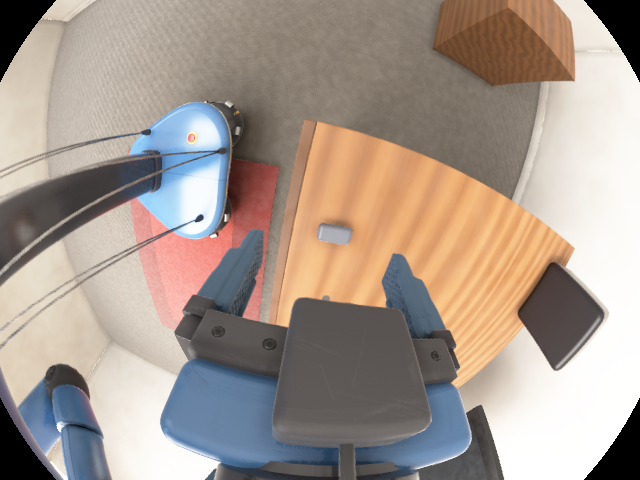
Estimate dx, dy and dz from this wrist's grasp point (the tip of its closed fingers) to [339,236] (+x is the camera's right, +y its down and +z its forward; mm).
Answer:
(20, -18, 116)

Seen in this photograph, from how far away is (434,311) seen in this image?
0.331 ft

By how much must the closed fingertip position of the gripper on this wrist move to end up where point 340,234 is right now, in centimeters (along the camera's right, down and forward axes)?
(2.1, -2.0, 11.5)

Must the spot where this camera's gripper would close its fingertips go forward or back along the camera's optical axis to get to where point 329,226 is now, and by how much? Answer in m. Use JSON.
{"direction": "forward", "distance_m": 0.112}

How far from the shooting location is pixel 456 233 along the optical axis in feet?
0.93

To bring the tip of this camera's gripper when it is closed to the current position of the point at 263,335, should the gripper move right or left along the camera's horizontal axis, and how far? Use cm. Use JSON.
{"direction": "left", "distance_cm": 2.4}

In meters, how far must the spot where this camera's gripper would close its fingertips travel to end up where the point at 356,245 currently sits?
0.14

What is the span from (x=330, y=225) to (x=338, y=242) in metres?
0.03

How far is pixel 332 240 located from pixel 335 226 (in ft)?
0.06

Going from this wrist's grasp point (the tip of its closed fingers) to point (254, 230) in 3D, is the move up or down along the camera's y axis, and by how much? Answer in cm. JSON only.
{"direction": "up", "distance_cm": 2.0}

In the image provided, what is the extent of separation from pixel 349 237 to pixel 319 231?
39mm

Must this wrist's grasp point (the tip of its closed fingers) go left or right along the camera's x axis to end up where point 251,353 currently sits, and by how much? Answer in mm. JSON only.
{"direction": "left", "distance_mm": 26}

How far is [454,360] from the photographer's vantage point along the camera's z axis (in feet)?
0.24

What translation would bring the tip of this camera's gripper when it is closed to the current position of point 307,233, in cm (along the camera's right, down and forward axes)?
(-2.2, -2.2, 12.8)

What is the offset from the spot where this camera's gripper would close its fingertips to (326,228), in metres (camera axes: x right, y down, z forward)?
(0.003, -0.028, 0.112)

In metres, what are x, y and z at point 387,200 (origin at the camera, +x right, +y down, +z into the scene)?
(0.086, -0.050, 0.262)

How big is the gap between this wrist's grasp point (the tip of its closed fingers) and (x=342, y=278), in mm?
172

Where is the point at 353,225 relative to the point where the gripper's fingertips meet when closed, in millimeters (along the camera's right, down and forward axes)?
(39, -32, 122)

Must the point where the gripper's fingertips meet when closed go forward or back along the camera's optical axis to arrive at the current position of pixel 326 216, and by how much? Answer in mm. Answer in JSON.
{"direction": "forward", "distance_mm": 117}

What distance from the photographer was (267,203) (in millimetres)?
1022
